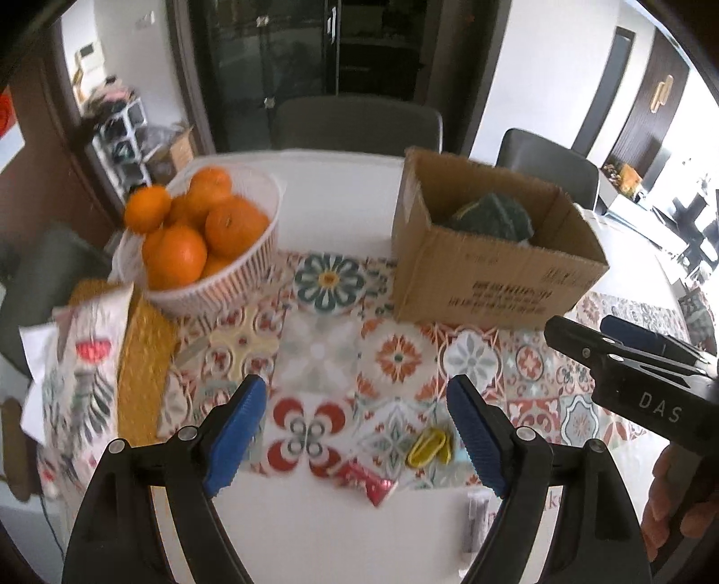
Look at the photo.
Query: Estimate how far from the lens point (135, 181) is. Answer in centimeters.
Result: ~119.3 centimeters
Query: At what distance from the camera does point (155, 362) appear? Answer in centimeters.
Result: ~25.8 centimeters
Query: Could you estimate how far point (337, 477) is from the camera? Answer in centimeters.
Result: ~24.6 centimeters
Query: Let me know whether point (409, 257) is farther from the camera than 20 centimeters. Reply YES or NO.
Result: YES
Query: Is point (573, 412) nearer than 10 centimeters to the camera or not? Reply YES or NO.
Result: NO
